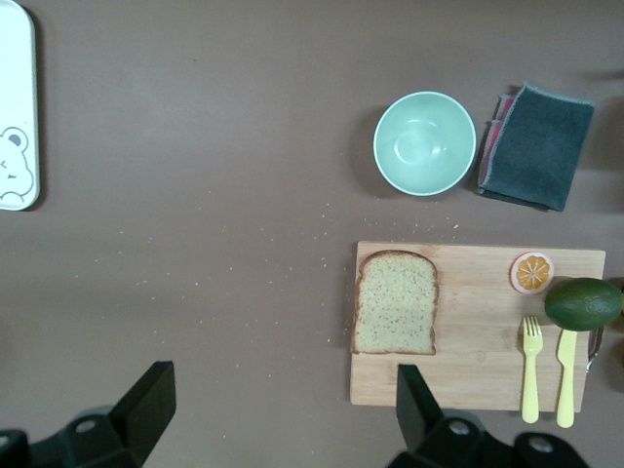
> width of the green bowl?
11.8 centimetres
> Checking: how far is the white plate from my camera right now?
48.9 centimetres
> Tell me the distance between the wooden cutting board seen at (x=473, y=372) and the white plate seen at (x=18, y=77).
73.1 centimetres
